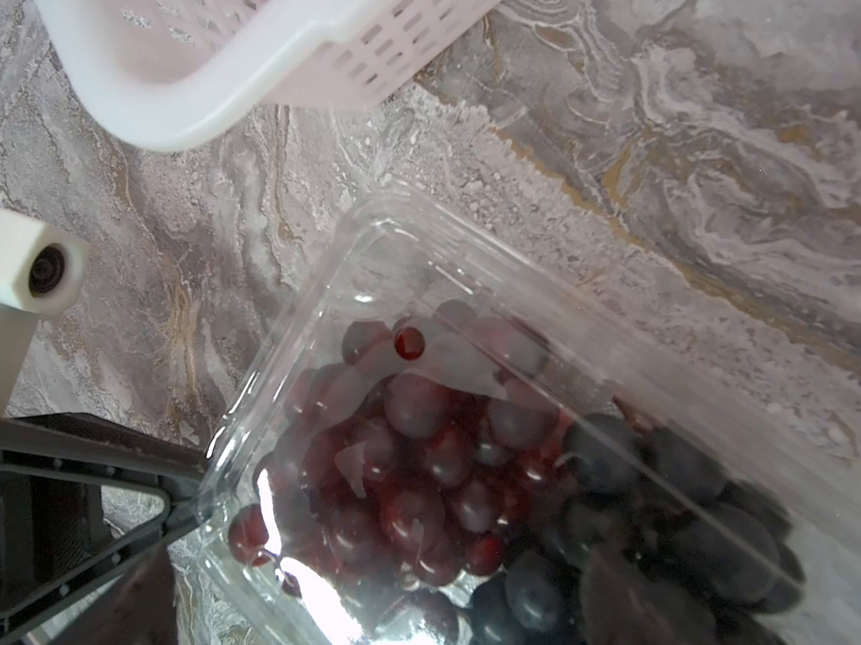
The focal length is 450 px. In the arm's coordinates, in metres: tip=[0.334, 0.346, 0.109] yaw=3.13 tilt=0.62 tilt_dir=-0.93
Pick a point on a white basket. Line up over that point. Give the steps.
White basket: at (176, 45)
Going straight down, the gripper lands at: (467, 455)
Gap right in the picture ~ -0.066 m
Gap up in the picture ~ 0.124 m
Picture right, in the arm's axes = (cos(yaw), sin(yaw)) = (cos(3.13), sin(3.13)) = (-1.000, 0.012)
Picture up, in the arm's axes = (-sin(yaw), cos(yaw)) = (-0.012, -1.000)
Move = gap right * picture right + gap up * picture up = -0.066 * (-1.000, 0.012) + 0.124 * (-0.012, -1.000) = (0.065, -0.125) m
New position = tip + move = (0.334, 0.346) + (0.065, -0.125) = (0.399, 0.221) m
Distance to move = sqrt(0.065**2 + (-0.125)**2) = 0.141 m
Lined up before the move (within 0.02 m)? 0.141 >= 0.02, so no
